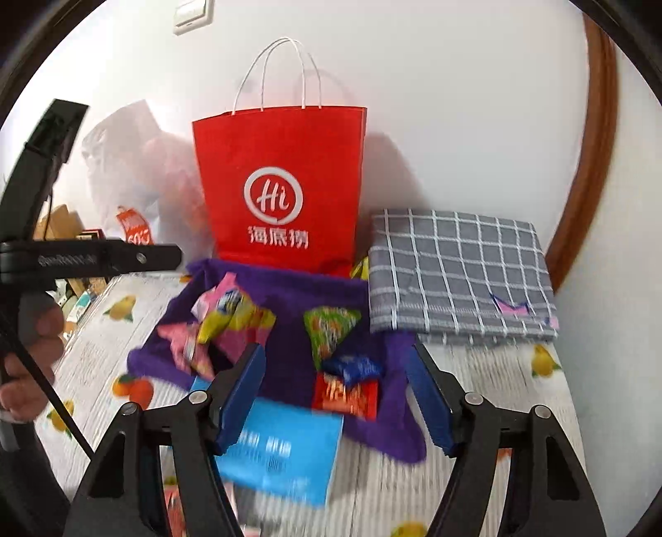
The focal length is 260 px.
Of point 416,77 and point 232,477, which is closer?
point 232,477

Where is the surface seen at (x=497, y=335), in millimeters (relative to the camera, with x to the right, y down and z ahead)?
(229, 77, 302)

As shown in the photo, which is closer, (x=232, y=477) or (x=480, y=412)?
(x=480, y=412)

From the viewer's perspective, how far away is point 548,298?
0.336 meters

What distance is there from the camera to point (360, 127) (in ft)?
0.826

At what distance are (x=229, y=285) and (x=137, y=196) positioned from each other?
0.706ft

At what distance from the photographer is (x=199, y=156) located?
28.3 centimetres

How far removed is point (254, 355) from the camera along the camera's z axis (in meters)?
0.096

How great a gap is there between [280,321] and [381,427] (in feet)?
0.671

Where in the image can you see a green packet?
(329, 331)

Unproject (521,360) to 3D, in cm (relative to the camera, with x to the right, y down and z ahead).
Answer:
(28.8, 12.3, 30.5)

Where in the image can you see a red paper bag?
(281, 178)

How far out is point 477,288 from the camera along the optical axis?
35.0 cm

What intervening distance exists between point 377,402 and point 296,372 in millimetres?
103

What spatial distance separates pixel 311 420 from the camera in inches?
7.88

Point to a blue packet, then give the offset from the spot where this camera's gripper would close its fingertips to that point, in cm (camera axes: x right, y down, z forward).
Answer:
[286,450], offset (-4.3, 10.5, 4.6)

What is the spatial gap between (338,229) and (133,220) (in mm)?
350

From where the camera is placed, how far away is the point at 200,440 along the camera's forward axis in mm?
51

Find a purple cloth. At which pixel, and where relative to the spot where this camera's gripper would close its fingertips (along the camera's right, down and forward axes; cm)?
(290, 298), offset (-7.2, -1.1, 25.6)

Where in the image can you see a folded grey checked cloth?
(459, 277)

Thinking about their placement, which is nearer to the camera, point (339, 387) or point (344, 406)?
point (344, 406)

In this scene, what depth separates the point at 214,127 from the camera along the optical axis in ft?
0.839
